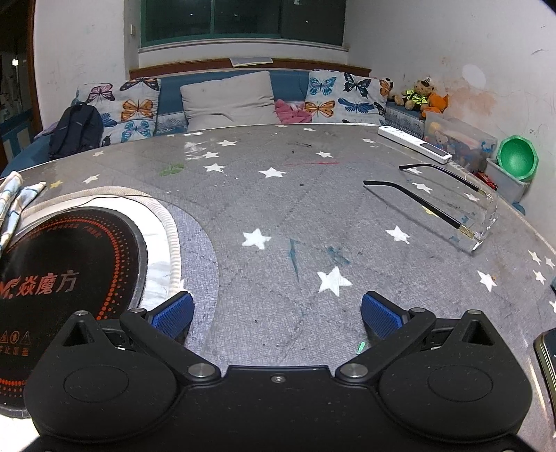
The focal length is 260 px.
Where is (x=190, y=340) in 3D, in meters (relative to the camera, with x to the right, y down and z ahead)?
(-0.050, 0.061, 0.132)

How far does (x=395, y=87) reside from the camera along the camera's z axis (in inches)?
69.33

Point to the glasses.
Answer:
(431, 207)

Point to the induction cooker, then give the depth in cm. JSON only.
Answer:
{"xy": [66, 275], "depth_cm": 16.1}

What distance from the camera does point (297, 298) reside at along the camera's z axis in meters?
0.16

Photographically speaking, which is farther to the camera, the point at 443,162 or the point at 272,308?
the point at 443,162

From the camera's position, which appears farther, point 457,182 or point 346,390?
point 457,182

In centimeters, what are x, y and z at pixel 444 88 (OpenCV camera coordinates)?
(114.3, -98.8, 131.4)

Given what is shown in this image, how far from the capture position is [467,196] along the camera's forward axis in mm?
294

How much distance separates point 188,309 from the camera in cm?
12.7

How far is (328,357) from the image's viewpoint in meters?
0.13

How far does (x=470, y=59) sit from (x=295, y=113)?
4.172ft

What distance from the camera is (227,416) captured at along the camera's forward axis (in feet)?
0.14

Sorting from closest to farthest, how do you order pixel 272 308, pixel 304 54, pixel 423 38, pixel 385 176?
1. pixel 272 308
2. pixel 385 176
3. pixel 423 38
4. pixel 304 54

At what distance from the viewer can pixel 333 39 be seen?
7.150 ft

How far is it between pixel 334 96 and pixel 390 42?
0.87 metres

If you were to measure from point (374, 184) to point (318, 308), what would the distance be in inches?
6.60

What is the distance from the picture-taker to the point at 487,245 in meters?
0.21

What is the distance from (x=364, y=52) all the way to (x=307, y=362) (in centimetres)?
271.9
